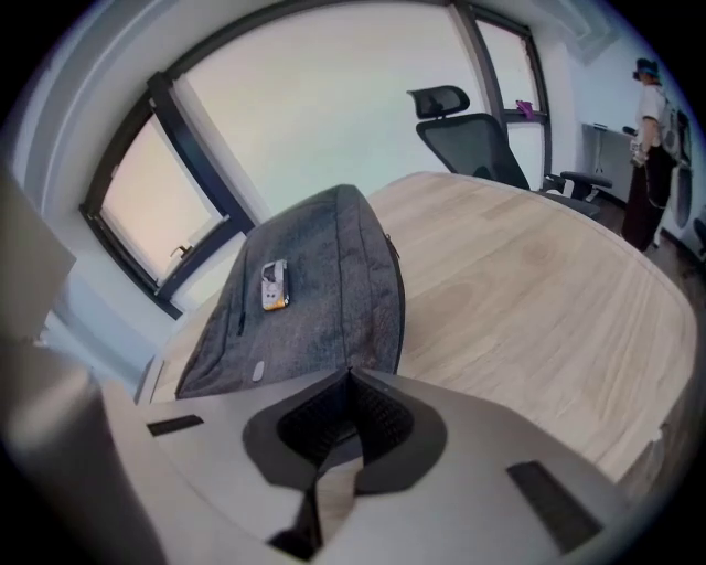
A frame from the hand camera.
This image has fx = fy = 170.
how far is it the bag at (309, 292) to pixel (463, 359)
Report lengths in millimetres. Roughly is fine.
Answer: 181 millimeters
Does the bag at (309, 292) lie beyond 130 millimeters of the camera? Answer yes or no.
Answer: yes
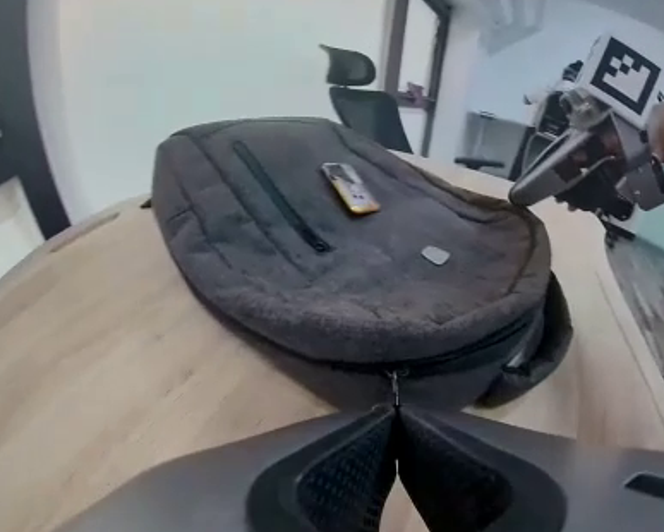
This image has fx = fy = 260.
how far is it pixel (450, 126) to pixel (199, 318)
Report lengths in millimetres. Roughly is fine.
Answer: 2556 millimeters
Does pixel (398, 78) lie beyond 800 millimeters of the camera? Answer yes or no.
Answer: yes
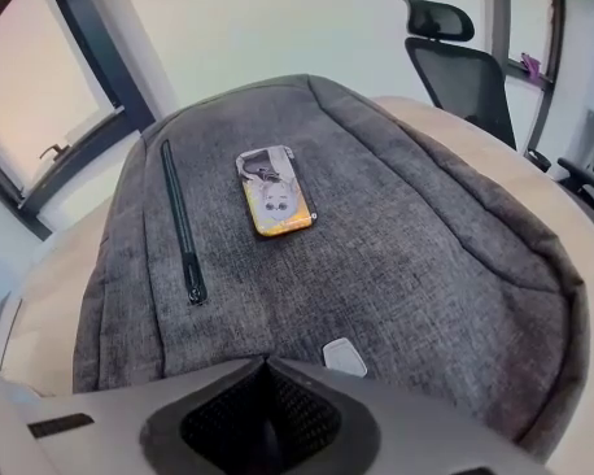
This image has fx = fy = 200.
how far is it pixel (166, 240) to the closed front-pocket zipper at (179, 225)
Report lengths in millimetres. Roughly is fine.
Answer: 16 millimeters
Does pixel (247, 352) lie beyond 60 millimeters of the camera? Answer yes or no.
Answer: yes
